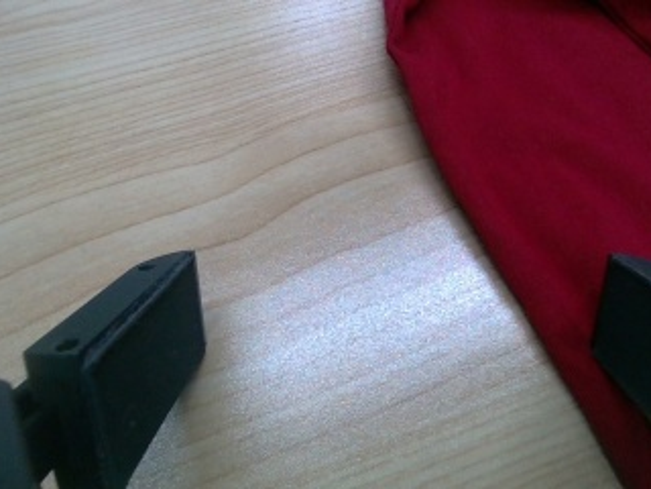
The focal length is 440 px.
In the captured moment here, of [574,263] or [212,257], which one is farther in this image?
[212,257]

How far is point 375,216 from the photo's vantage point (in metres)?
0.115

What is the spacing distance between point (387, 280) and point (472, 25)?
0.295ft

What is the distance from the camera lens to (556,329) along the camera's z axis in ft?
0.286

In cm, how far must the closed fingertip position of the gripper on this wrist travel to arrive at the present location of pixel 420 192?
2.3

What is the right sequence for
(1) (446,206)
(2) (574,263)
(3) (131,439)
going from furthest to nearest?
(1) (446,206) > (2) (574,263) > (3) (131,439)

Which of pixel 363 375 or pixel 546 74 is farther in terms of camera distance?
pixel 546 74

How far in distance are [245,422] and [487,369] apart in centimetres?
5.3

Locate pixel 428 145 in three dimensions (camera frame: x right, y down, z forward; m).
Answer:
(0.028, -0.027, 0.120)

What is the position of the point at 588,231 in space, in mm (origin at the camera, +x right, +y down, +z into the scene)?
(59, -3, 94)

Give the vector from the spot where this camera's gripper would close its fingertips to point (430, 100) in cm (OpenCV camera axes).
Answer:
(1.0, -4.7, 0.6)

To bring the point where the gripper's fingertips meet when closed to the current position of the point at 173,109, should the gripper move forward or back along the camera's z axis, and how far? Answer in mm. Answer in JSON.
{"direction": "forward", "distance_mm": 25}

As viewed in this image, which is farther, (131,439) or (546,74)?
(546,74)

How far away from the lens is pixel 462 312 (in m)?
0.102

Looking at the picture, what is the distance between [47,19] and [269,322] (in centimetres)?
13.9

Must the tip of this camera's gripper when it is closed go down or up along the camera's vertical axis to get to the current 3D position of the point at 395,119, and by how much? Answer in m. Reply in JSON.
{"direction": "up", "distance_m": 0.045}

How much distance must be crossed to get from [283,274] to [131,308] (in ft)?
0.145

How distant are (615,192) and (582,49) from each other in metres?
0.059

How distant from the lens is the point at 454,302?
0.337 feet

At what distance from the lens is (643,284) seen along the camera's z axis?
7.0cm

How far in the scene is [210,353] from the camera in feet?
0.333

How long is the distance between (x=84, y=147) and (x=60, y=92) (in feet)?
0.085

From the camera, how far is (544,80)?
12.4cm

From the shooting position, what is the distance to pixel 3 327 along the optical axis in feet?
0.355

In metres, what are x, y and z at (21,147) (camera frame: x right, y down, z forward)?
(-0.087, -0.028, 0.133)

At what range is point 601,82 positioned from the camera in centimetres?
12.2

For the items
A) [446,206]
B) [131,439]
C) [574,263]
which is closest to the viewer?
[131,439]
